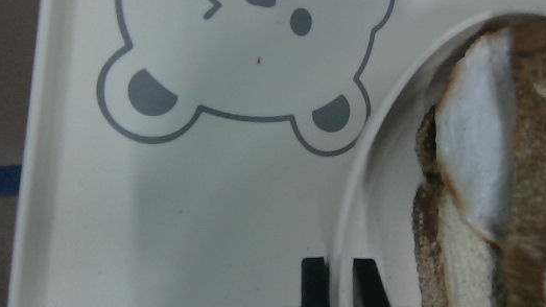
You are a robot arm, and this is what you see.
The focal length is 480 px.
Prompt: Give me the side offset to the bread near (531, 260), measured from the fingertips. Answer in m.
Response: 0.071 right

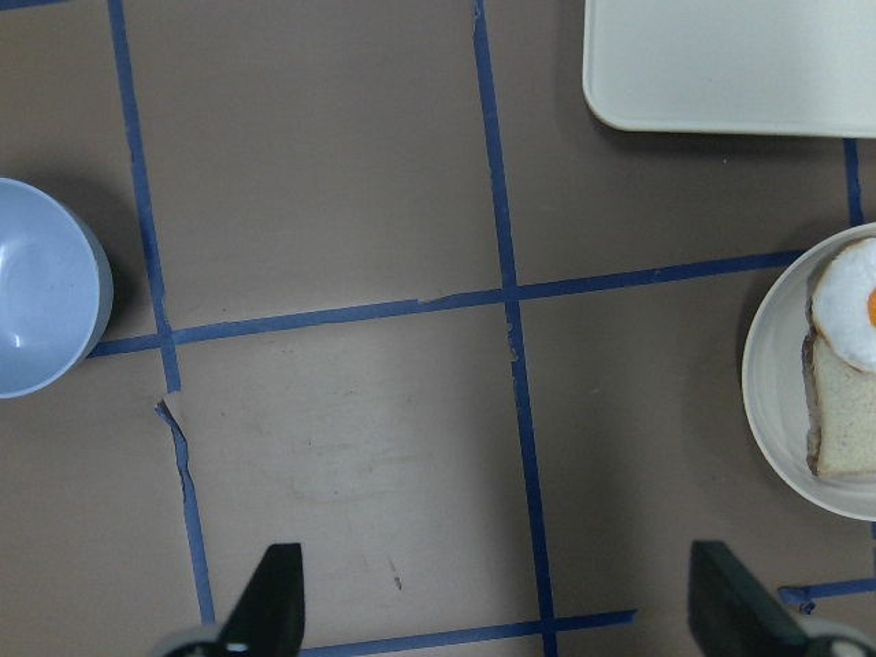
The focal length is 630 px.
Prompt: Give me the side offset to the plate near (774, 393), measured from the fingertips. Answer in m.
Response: 0.213 right

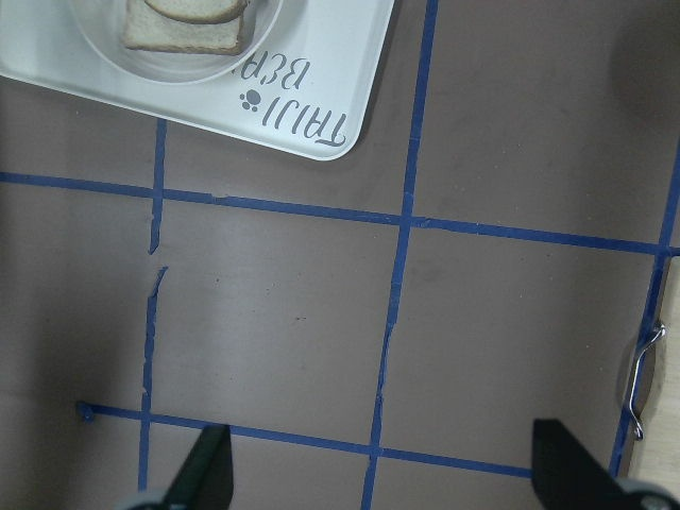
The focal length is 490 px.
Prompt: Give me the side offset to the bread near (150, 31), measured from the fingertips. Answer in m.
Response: 0.187 left

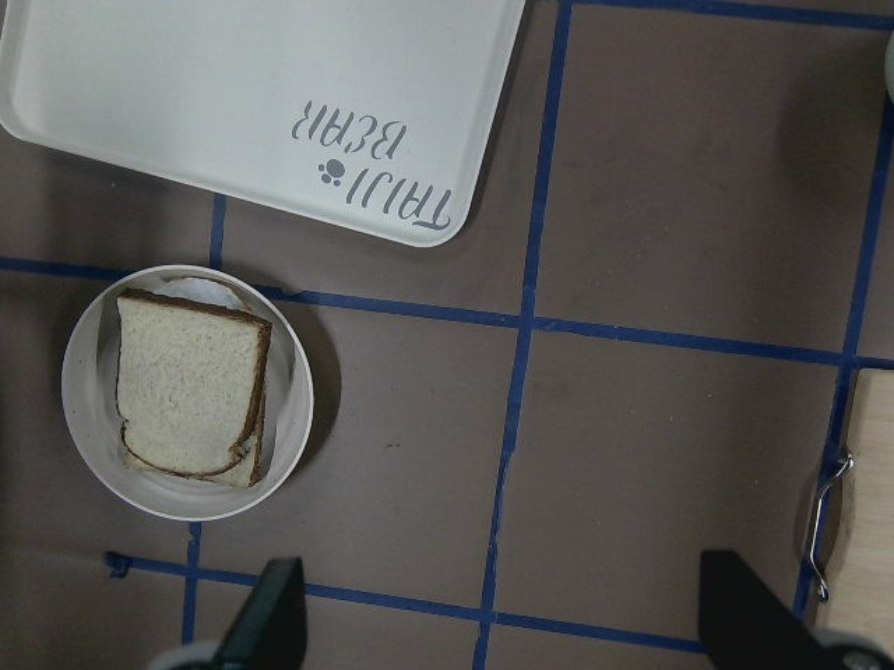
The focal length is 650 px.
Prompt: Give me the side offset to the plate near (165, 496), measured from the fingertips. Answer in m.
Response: 0.239 left

